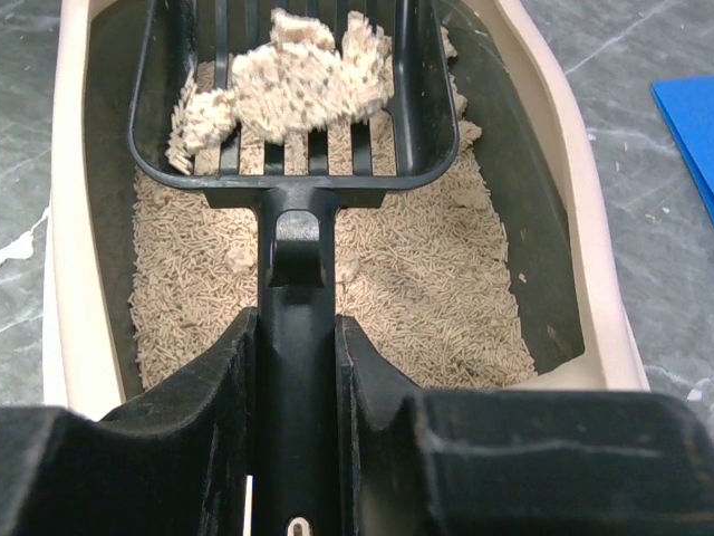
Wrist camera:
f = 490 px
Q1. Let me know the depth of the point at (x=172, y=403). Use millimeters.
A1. 81 millimeters

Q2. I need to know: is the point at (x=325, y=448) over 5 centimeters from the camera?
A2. yep

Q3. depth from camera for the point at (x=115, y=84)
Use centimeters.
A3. 27.2 centimeters

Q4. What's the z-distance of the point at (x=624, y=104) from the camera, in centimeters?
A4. 40.1 centimeters

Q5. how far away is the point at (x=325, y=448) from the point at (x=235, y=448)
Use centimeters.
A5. 2.6 centimeters

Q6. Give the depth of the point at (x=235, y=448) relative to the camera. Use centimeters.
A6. 9.7 centimeters

